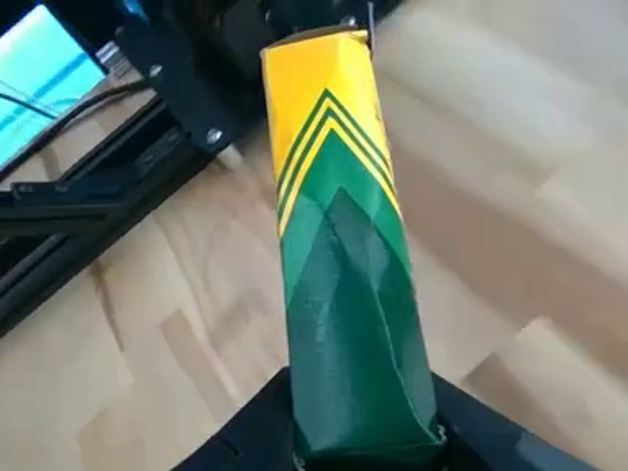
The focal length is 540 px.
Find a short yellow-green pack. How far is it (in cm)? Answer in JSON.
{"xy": [336, 230], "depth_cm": 8.8}
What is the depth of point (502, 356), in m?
0.22
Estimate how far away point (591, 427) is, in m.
0.20
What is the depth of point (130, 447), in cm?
27.4
